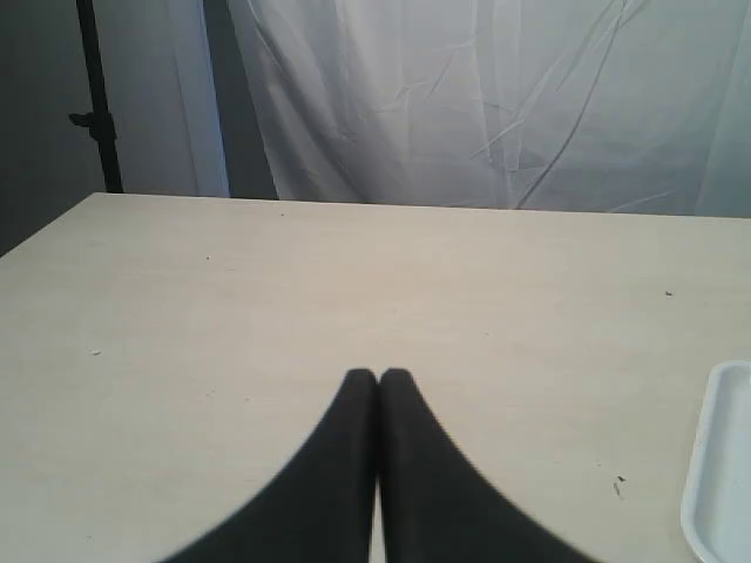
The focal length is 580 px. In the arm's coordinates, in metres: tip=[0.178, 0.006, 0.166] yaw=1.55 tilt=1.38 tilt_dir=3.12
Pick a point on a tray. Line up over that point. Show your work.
Tray: pixel (722, 469)
Spot straight below the gripper: below the picture
Error right in the picture ~ 0.200 m
Error up in the picture ~ 0.134 m
Picture right, in the arm's axes = (cos(yaw), sin(yaw)) = (cos(1.55), sin(1.55)) = (0.021, 1.000)
Picture up, in the arm's axes = (-sin(yaw), cos(yaw)) = (-1.000, 0.021)
Move = error right * picture right + error up * picture up = 0.200 * (0.021, 1.000) + 0.134 * (-1.000, 0.021) = (-0.130, 0.203) m
Goal = tip + move = (0.178, 0.006) + (-0.130, 0.203) = (0.048, 0.209) m
Length of the move = sqrt((-0.130)**2 + 0.203**2) = 0.241 m
Lined up to begin with (within 0.02 m)? 0.241 >= 0.02, so no
